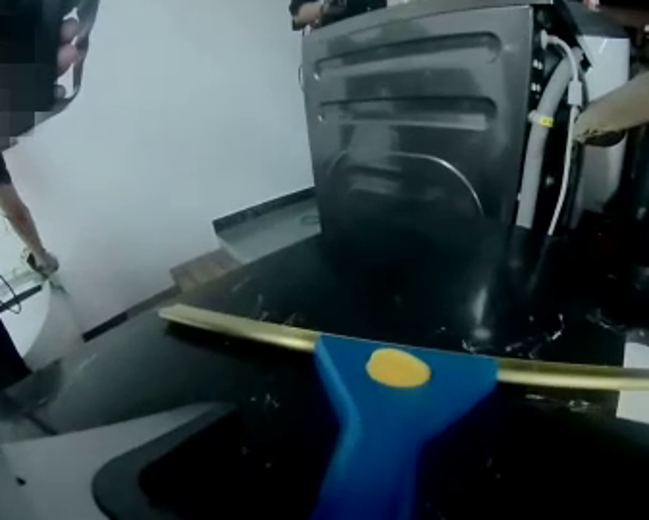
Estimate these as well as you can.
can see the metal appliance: Yes.
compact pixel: Can't see any compact.
